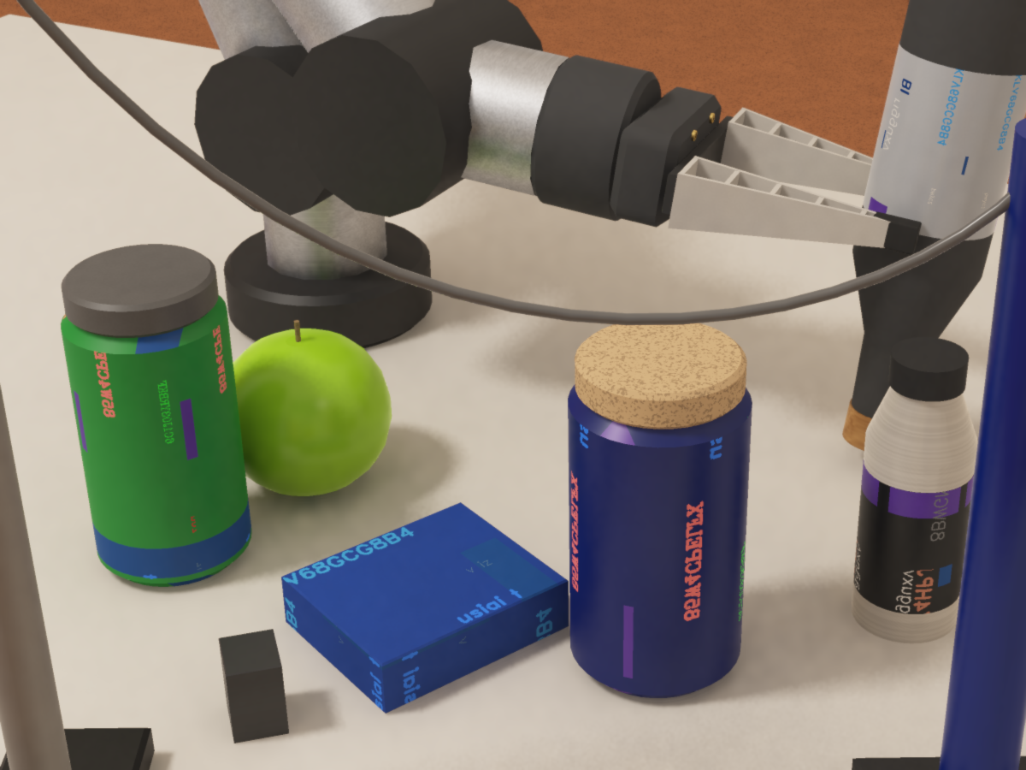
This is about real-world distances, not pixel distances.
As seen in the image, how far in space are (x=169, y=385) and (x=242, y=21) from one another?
0.268m

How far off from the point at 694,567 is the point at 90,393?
0.262 m

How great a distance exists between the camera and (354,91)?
0.835 metres

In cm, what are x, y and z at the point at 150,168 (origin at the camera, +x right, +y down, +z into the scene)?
(-25.0, -14.9, 123.0)

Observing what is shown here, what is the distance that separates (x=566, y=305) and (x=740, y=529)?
1.176 ft

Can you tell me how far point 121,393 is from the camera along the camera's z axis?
2.419ft

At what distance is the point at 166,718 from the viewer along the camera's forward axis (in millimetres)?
711

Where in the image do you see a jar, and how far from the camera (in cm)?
[657, 506], 66.4 cm

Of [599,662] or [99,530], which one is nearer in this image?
[599,662]

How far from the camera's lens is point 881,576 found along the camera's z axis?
73.2cm

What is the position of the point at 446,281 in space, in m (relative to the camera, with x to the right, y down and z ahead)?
(-0.039, -0.062, 1.061)

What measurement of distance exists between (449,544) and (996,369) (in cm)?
29.6

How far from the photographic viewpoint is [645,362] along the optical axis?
66.7 centimetres

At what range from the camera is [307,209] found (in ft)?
3.087

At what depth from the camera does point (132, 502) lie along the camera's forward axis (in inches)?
30.05

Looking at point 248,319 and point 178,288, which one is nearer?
point 178,288

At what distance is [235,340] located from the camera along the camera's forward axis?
999 millimetres

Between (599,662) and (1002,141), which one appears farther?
(1002,141)
